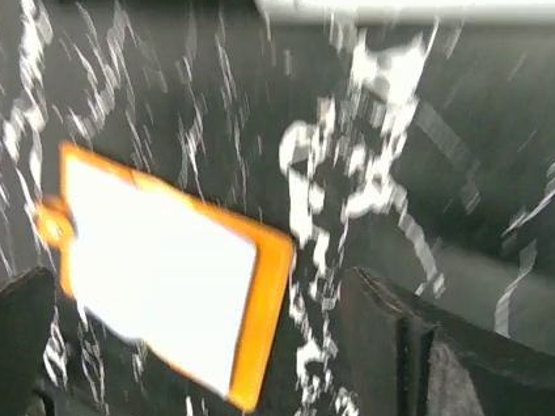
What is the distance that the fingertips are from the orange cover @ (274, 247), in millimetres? Approximately 96 millimetres
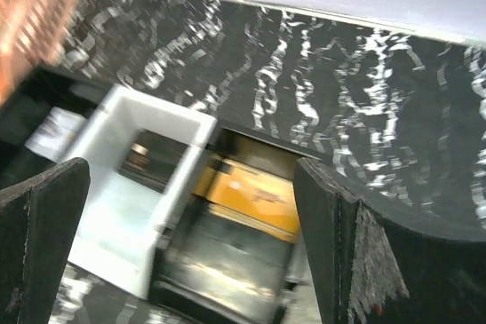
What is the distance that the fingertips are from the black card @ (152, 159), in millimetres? Approximately 272 millimetres
